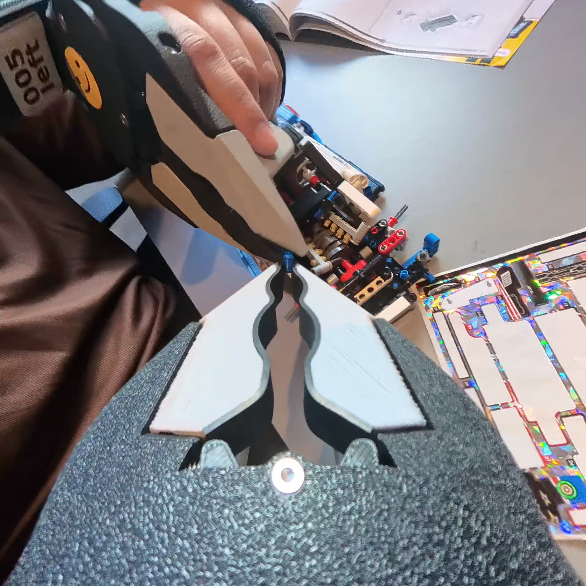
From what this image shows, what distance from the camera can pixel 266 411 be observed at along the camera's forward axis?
0.073 meters

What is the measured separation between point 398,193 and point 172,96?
7.68 inches

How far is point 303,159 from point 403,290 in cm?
12.8

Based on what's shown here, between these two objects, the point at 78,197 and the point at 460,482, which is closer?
the point at 460,482

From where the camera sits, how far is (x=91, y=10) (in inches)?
4.55

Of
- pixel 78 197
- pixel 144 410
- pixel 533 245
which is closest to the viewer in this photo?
pixel 144 410

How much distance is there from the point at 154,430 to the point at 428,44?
0.400m

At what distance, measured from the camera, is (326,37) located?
1.164ft

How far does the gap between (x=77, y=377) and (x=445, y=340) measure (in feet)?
0.973

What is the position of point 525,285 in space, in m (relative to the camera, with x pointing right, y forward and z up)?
(0.158, 0.192, 0.005)

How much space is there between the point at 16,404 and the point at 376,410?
10.29 inches

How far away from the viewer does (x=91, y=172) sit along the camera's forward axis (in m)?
0.368

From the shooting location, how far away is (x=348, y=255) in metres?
0.219

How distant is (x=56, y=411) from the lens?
0.219 meters

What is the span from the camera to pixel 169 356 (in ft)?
0.268

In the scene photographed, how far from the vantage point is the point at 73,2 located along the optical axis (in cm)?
11.5

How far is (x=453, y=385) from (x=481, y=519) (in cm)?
3.2

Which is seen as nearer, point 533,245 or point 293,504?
point 293,504

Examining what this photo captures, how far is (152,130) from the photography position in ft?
0.488

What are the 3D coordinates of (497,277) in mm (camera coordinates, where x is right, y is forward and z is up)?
(144, 199, 11)

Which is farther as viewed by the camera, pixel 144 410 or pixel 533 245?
pixel 533 245

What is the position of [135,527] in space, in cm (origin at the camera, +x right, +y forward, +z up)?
(-2.5, 4.4, -3.7)

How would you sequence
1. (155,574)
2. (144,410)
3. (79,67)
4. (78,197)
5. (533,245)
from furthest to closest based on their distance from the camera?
(78,197)
(533,245)
(79,67)
(144,410)
(155,574)
